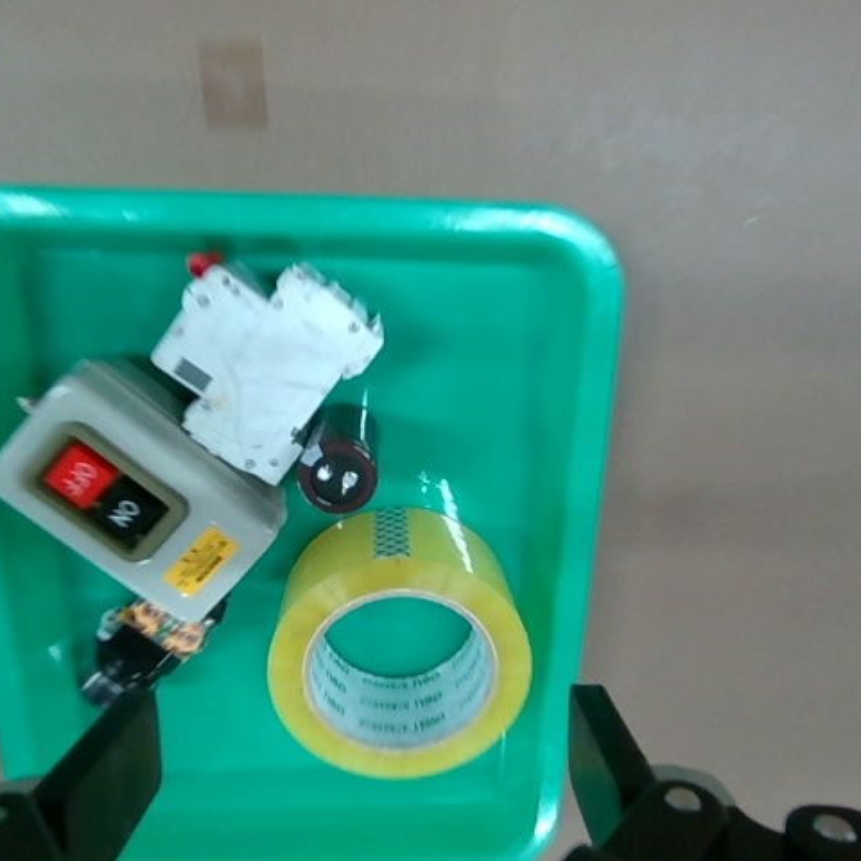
Input: To move the view from the red button located at x=79, y=476 over to the tape, should the camera pan right or left?
Output: right
Input: Scanning sideways across the image, starting from which edge, right or left, would the red button located at x=79, y=476 turn up later?
Output: right
